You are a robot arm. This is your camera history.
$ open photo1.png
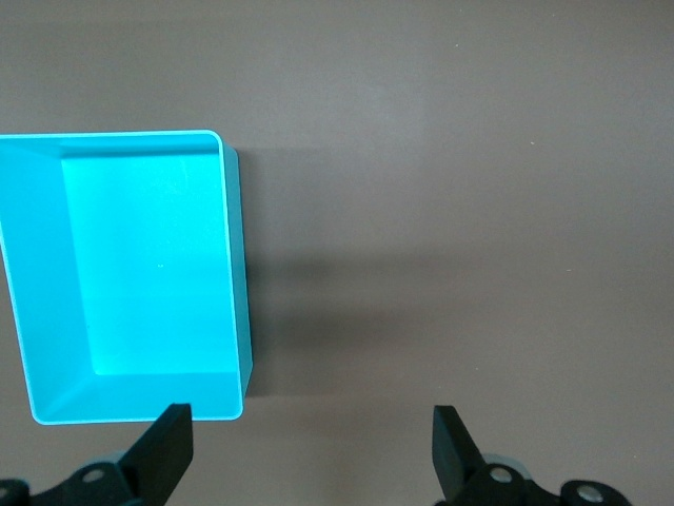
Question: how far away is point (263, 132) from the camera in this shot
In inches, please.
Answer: 19.7 inches, roughly.

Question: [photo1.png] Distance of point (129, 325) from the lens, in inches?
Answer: Approximately 21.6 inches.

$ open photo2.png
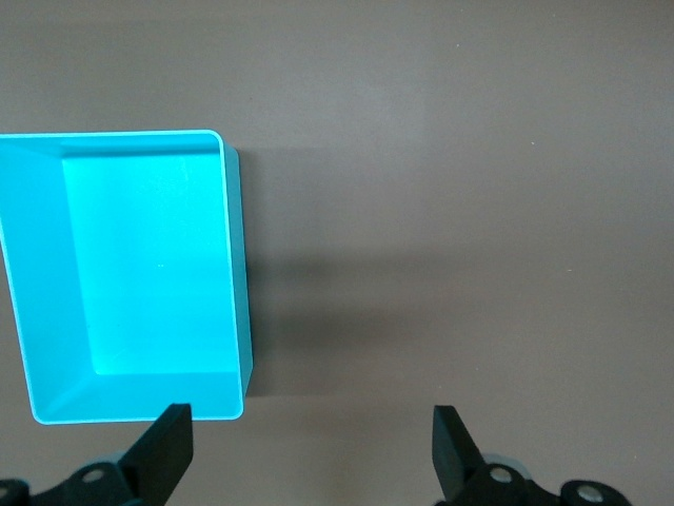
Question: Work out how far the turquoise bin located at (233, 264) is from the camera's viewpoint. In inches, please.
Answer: That's 17.4 inches.

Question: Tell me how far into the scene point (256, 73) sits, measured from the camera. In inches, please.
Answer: 19.1 inches, roughly.

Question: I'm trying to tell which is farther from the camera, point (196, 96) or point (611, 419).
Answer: I think point (611, 419).

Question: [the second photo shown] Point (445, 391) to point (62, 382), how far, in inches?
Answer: 19.6 inches

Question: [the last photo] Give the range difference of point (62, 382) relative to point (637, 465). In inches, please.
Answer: I'd say -4.0 inches.

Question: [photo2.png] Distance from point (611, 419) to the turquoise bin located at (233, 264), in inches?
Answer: Roughly 22.7 inches.

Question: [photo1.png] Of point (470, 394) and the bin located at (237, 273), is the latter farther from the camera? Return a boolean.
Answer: False

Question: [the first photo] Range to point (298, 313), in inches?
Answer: Depth: 21.6 inches.

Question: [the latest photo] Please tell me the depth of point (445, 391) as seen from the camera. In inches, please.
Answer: About 22.6 inches.

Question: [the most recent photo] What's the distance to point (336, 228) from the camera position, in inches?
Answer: Its depth is about 20.7 inches.

